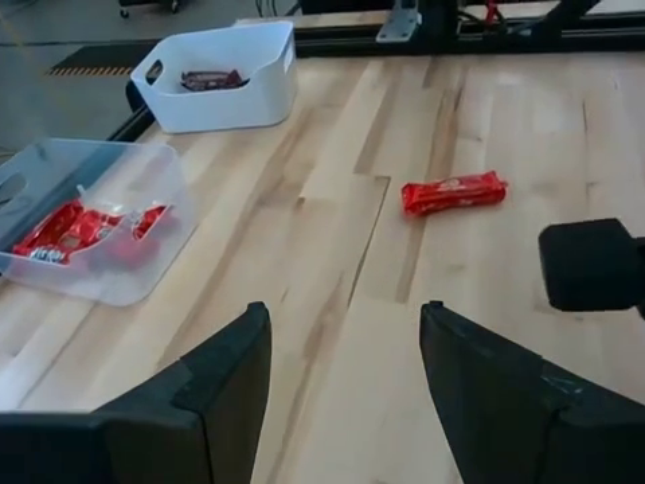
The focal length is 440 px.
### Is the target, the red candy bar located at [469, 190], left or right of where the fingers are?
right

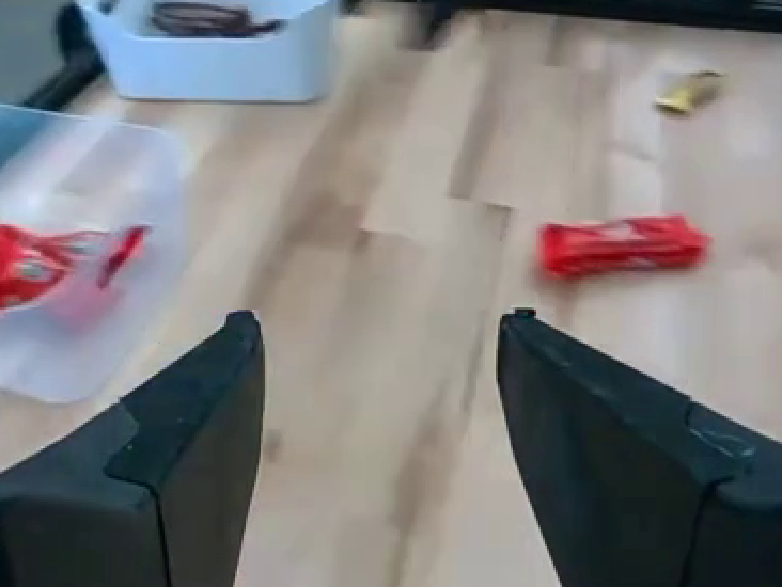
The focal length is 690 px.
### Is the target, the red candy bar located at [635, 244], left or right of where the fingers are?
right

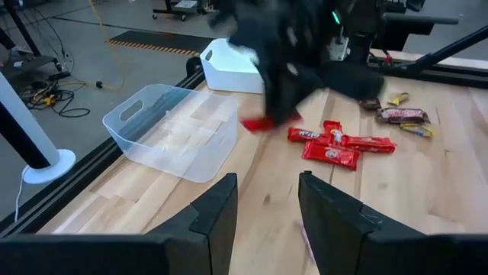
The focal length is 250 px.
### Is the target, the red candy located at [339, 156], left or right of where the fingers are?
right

